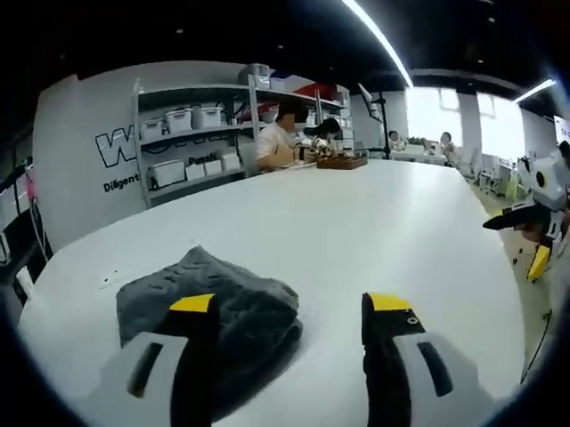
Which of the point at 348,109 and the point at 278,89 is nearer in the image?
the point at 278,89

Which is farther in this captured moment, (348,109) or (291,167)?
(348,109)

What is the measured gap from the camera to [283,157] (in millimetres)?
1332

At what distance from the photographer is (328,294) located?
0.701 feet

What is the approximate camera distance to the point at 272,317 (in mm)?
129

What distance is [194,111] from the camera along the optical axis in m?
1.779

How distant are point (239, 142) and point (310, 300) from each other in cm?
302.9

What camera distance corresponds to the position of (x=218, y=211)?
568 millimetres

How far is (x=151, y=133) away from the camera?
59.59 inches

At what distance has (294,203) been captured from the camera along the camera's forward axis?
1.842 ft

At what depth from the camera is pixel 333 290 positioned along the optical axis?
0.218 m

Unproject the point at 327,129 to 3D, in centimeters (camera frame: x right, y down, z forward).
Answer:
(41.1, -89.4, 183.6)

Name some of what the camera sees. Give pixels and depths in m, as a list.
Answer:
- large white table (374, 222): 0.380 m
- folded grey towel (252, 313): 0.131 m

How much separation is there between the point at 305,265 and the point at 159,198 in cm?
238.0

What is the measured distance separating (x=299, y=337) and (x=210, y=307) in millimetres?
102

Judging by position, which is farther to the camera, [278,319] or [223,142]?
[223,142]

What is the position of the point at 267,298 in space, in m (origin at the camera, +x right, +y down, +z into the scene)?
(-0.016, 0.067, 0.137)

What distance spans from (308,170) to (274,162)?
0.941 ft
